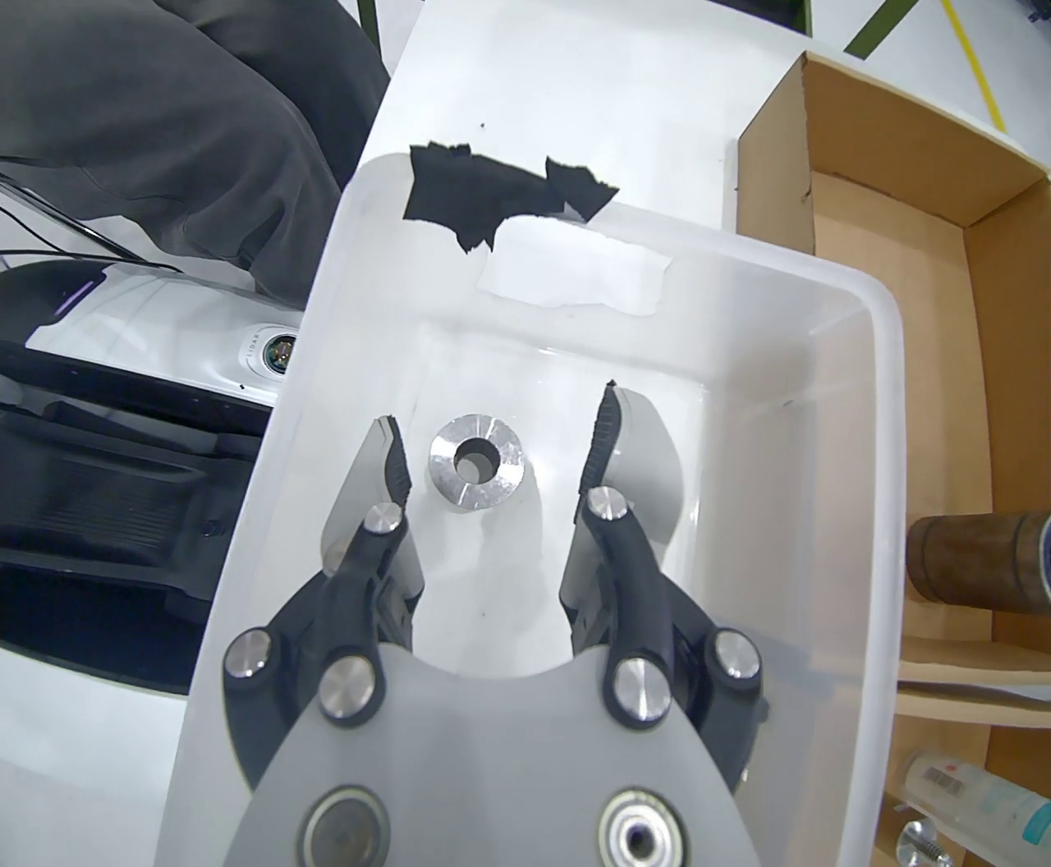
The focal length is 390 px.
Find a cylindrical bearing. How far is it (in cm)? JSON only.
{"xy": [476, 461], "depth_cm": 16.4}
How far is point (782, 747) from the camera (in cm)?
13.0
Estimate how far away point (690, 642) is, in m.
0.07
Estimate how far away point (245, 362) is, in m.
0.42
